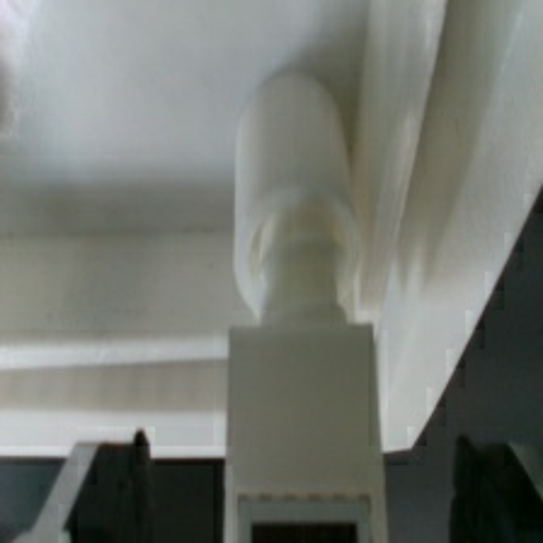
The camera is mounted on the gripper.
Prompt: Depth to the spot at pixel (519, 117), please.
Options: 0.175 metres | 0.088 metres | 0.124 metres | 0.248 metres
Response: 0.088 metres

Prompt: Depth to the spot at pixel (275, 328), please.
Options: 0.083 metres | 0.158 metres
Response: 0.083 metres

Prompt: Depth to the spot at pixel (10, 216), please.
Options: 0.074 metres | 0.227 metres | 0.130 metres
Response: 0.130 metres

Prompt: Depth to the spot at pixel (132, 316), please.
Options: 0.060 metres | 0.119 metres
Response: 0.119 metres

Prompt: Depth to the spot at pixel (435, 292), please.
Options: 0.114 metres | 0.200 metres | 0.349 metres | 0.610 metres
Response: 0.114 metres

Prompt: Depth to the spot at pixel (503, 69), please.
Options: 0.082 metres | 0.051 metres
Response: 0.082 metres

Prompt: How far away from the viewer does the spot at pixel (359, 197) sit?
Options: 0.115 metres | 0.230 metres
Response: 0.115 metres

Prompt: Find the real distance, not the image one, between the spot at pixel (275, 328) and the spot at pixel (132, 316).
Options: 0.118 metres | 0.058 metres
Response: 0.058 metres

